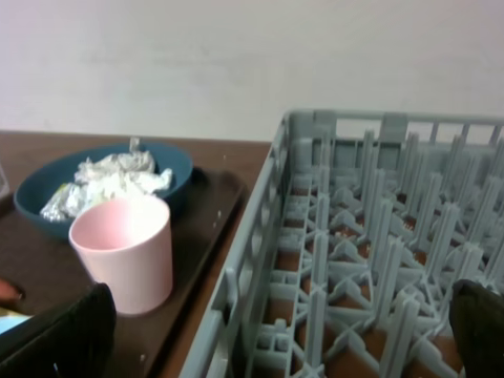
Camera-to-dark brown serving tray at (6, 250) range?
about 36.8 centimetres

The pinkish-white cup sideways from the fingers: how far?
left: 13.9 centimetres

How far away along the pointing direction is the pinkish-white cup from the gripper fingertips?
about 18.8 centimetres

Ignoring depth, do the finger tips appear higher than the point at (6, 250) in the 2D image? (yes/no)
no

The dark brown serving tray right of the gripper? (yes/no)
no

